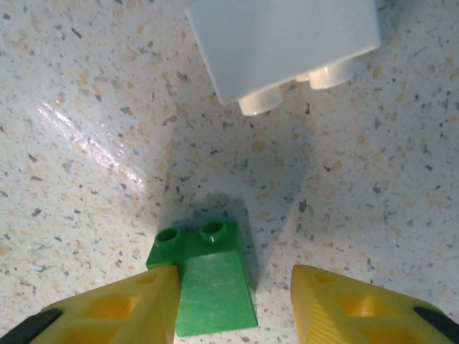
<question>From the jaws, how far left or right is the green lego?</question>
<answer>Left 0.6 centimetres</answer>
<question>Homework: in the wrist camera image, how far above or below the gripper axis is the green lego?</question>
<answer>Down 0.6 centimetres</answer>
